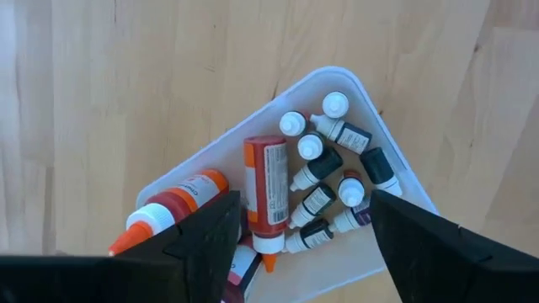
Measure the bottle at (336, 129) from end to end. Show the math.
True span ≈ 4.8 cm
Opposite edges: (311, 117), (367, 145)
Span in the image = √((367 - 311)² + (145 - 117)²) = 63 px
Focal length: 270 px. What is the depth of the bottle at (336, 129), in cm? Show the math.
Depth = focal length · true span / span in the image = 270 · 4.8 / 63 = 20.6 cm
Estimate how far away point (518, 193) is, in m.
0.203
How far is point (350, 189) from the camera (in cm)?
19.8
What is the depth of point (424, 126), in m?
0.209
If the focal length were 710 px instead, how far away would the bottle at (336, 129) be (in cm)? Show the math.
Depth = focal length · true span / span in the image = 710 · 4.8 / 63 = 54.1 cm
